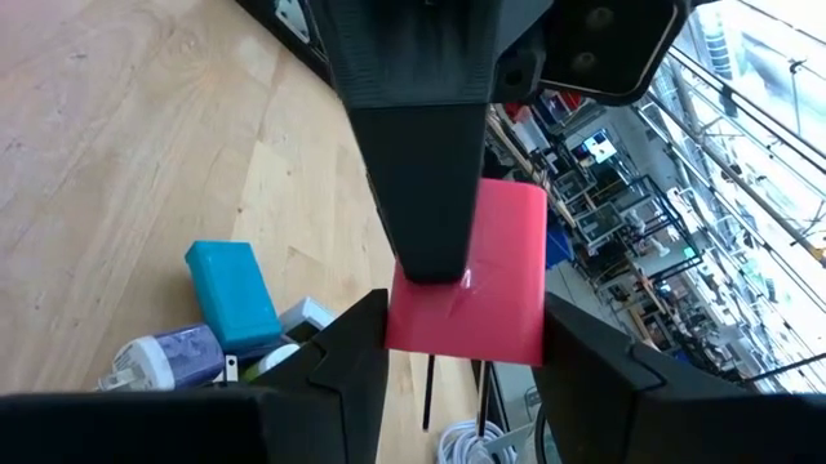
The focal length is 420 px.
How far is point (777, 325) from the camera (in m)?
3.95
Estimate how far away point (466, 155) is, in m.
0.07
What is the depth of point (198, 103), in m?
0.33
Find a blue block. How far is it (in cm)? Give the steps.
Location: (230, 288)
Edges: (200, 304), (263, 281)
Span in the image = sqrt((263 - 200)**2 + (304 - 281)**2) = 67 px
Real span ~ 3.6 cm
Depth = focal length * real span / span in the image = 420 * 3.6 / 67 = 22.6 cm
